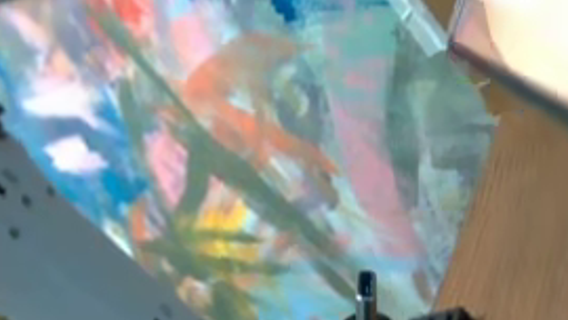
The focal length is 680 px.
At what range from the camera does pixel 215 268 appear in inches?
52.27

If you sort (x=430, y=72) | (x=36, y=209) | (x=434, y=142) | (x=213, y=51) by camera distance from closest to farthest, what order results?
(x=36, y=209) < (x=430, y=72) < (x=434, y=142) < (x=213, y=51)

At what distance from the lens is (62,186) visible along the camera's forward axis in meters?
1.37

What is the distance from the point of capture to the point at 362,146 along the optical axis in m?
0.99

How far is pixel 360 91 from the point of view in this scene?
3.072 feet

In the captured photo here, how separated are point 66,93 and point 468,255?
80.7 centimetres

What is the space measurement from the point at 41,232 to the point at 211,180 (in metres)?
0.84

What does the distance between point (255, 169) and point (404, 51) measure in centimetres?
35.6

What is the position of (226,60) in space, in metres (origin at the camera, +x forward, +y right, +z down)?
(1.003, -0.079, -0.141)

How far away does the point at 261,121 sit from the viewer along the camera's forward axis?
1.05m

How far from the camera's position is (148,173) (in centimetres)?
124.1

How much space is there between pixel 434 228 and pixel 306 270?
0.935 feet

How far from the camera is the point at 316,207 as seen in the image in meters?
1.11

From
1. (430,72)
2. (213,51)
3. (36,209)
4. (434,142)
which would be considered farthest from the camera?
(213,51)

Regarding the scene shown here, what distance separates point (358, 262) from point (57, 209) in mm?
841

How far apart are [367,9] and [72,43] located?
0.51 metres

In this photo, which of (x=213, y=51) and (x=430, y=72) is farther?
(x=213, y=51)

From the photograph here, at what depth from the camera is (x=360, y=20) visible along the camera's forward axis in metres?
0.87

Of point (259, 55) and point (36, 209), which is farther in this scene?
point (259, 55)

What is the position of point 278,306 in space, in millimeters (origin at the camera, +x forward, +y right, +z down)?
(1313, -7, 284)

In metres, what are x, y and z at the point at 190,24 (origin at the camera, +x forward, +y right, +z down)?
(0.989, -0.127, -0.187)

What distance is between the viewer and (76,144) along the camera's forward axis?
1.28 meters
